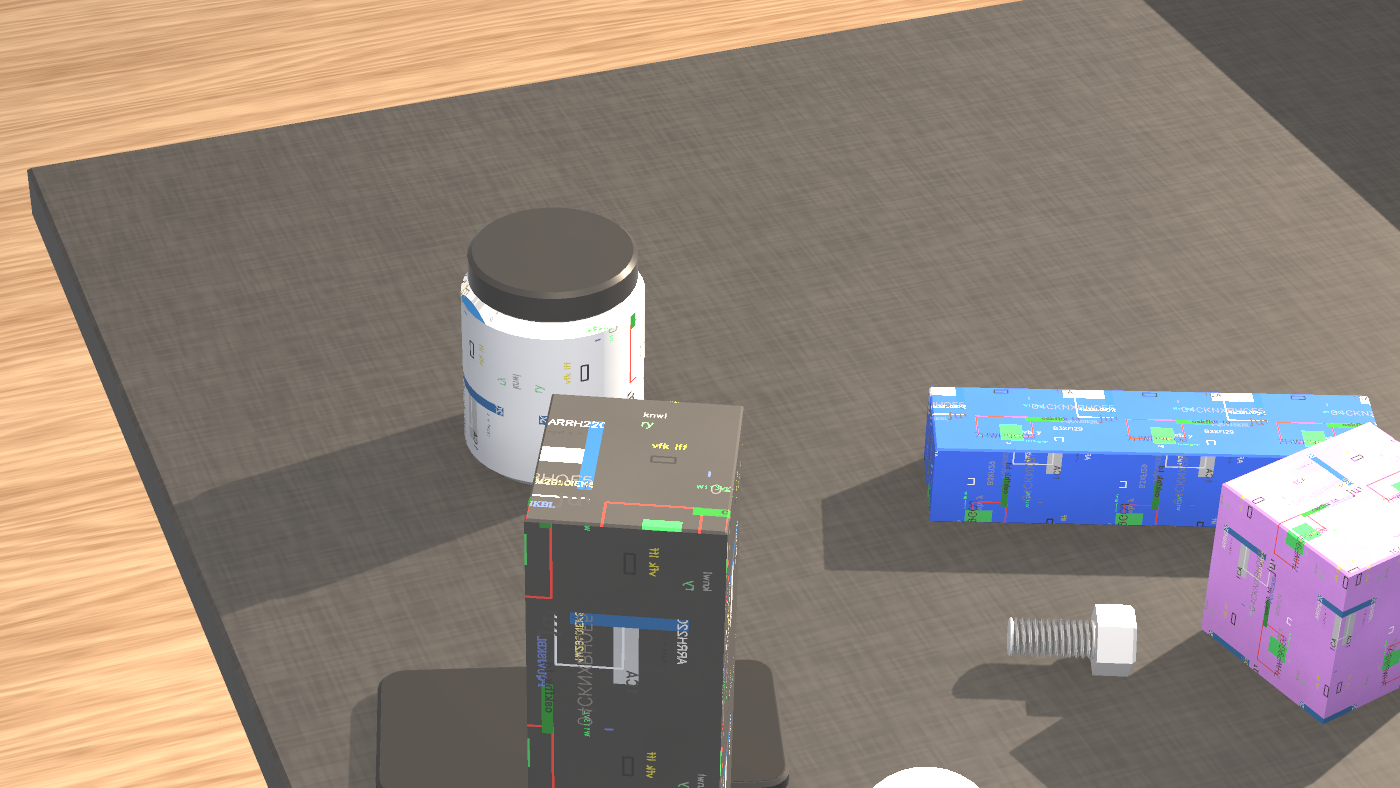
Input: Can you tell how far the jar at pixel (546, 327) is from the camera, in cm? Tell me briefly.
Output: Looks like 126 cm.
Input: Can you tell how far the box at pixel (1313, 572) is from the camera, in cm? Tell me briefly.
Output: Looks like 116 cm.
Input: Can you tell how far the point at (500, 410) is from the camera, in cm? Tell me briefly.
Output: Looks like 128 cm.
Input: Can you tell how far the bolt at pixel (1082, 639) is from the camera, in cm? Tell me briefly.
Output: Looks like 120 cm.
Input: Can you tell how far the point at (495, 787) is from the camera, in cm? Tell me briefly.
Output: Looks like 113 cm.
